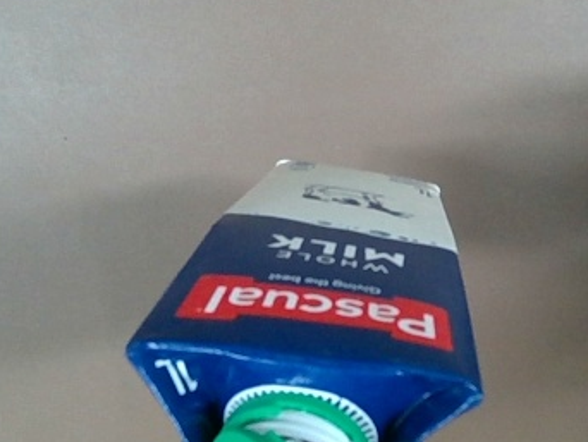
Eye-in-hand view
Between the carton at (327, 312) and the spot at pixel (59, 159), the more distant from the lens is the spot at pixel (59, 159).
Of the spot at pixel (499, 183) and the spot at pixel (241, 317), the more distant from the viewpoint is the spot at pixel (499, 183).
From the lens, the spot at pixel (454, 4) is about 43.7 centimetres away.
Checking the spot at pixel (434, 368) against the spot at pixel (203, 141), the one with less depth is the spot at pixel (434, 368).
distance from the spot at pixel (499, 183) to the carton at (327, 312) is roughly 36.3 centimetres
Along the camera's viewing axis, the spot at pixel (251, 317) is 12.4 centimetres out.
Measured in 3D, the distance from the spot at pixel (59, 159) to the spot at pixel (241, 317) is 38.5 centimetres.
